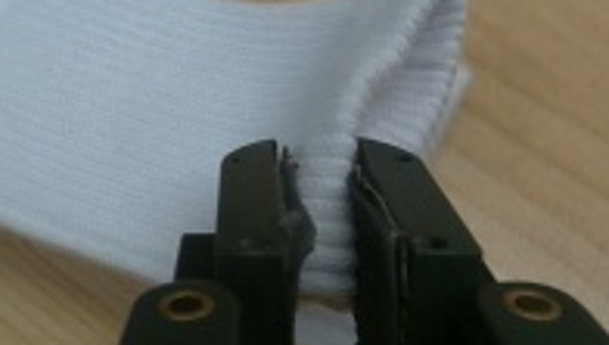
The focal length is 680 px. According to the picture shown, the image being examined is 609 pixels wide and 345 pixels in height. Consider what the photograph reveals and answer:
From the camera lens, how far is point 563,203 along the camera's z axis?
0.485 ft

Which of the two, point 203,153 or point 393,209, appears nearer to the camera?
point 393,209

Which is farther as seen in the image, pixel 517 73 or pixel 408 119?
pixel 517 73

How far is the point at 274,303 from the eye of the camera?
0.249 ft

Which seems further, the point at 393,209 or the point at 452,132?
the point at 452,132

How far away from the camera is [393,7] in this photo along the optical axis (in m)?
0.143

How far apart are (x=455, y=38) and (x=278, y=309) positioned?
0.282 ft

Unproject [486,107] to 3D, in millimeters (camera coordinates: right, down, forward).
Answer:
(41, -15, 157)

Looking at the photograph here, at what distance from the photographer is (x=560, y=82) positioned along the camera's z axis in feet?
0.523

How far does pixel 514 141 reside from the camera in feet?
0.503

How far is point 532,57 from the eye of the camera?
162 mm

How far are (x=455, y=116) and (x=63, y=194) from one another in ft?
0.285

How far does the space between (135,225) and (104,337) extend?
3.0 cm

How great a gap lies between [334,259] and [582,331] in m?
0.037

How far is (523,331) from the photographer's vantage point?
6.8 centimetres

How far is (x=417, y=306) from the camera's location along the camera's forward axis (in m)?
0.076

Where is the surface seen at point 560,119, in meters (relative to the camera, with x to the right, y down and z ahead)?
(0.057, -0.012, 0.156)

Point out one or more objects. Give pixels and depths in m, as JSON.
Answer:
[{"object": "sock", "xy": [66, 94], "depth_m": 0.148}]
